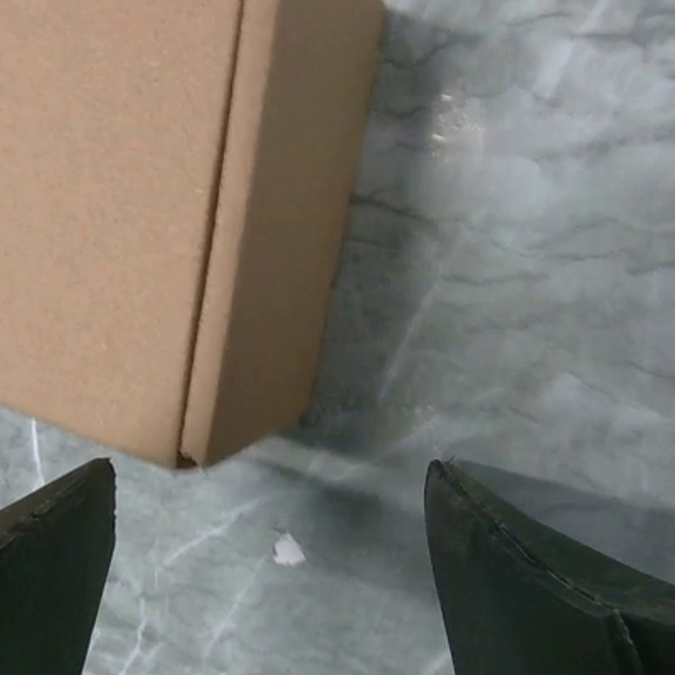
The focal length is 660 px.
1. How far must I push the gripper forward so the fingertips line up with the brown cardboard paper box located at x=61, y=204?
Approx. 2.1 cm
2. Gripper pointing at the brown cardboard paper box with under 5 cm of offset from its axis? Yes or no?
No
